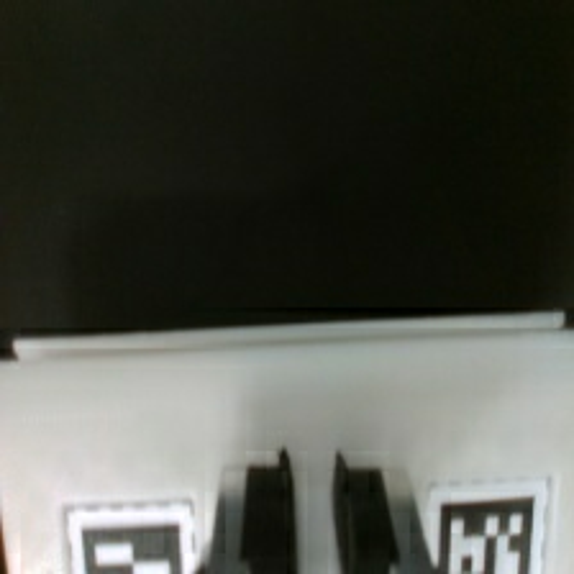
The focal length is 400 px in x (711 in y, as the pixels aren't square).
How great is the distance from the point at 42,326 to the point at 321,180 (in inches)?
2.76

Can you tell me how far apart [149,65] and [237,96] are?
0.063 ft

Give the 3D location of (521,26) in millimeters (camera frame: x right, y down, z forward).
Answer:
(49, -31, 87)

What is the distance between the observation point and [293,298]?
3.77 inches

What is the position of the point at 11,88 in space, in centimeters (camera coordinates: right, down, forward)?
(-6.2, -2.4, 8.9)

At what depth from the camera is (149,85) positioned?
0.292ft

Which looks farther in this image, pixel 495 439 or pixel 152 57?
pixel 495 439

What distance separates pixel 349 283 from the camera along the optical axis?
95mm

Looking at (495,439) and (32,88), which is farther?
(495,439)

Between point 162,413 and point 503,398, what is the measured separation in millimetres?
91

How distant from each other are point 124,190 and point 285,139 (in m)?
0.037

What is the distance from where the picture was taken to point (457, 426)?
11.0cm

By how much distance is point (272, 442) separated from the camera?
110 mm

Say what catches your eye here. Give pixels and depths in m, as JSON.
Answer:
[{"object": "panel", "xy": [283, 385], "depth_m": 0.108}]

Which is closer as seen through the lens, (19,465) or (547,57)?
(547,57)

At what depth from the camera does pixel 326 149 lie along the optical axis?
0.091 meters

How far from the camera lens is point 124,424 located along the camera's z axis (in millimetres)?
108

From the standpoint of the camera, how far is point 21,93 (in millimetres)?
89
